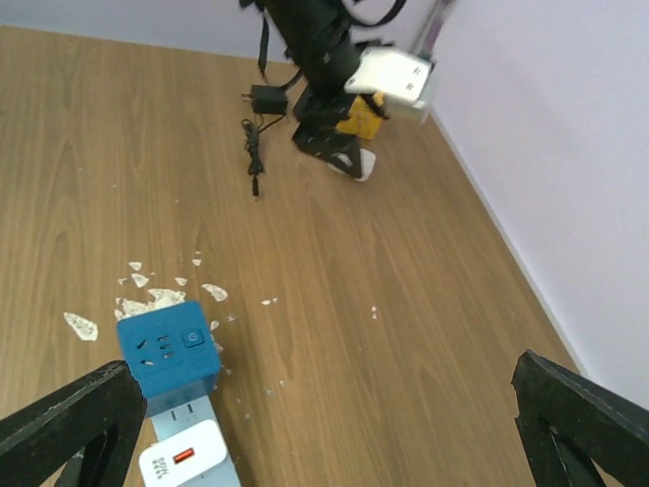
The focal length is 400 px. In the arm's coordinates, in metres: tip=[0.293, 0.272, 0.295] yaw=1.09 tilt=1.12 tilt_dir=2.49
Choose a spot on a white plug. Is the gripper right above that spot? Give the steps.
White plug: pixel (186, 456)
Going straight down, the gripper lands: below the image
Error right in the image: about -0.024 m
Error up in the image: about 0.011 m
Image right, in the arm's axes = (cos(yaw), sin(yaw)) = (cos(1.09), sin(1.09)) = (0.462, 0.887)
Image up, in the arm's axes = (-sin(yaw), cos(yaw)) = (-0.887, 0.462)
Move = error right * image right + error up * image up = -0.024 * (0.462, 0.887) + 0.011 * (-0.887, 0.462) = (-0.021, -0.016) m
Target = tip + move = (0.293, 0.272) + (-0.021, -0.016) = (0.272, 0.256) m
Length of the move = sqrt((-0.021)^2 + (-0.016)^2) = 0.026 m
Lined up (within 0.02 m)? 0.026 >= 0.02, so no
